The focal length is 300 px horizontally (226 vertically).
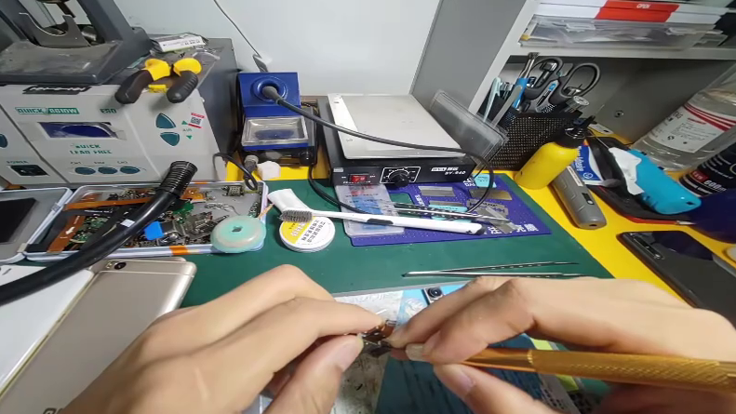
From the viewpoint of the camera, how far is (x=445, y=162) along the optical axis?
326 mm

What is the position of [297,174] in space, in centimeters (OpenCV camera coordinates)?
(-8.3, -5.2, 34.1)

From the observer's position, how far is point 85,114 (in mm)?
198

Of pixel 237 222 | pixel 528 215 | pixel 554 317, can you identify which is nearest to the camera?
pixel 554 317

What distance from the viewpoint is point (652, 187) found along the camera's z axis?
352mm

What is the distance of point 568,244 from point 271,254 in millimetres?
279

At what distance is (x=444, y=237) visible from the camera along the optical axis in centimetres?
29.6

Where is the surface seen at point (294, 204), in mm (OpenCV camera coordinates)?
(-75, -4, 293)

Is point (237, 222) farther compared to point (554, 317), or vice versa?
point (237, 222)

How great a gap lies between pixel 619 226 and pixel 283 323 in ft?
1.229

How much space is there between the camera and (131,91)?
0.615 feet

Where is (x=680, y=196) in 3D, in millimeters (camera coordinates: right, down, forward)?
(311, -18, 335)

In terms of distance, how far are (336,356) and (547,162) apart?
0.332 metres

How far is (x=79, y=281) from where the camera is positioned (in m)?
0.205

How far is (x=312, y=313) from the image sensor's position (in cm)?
11.2

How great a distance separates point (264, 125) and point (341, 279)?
9.45 inches

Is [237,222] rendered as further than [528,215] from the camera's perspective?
No

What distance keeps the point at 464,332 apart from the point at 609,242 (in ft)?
0.964

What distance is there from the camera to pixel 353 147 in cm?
29.7

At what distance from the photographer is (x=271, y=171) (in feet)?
1.067

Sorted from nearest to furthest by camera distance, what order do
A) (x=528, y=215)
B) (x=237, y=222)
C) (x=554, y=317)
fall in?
(x=554, y=317)
(x=237, y=222)
(x=528, y=215)

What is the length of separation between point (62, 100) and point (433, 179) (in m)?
0.350
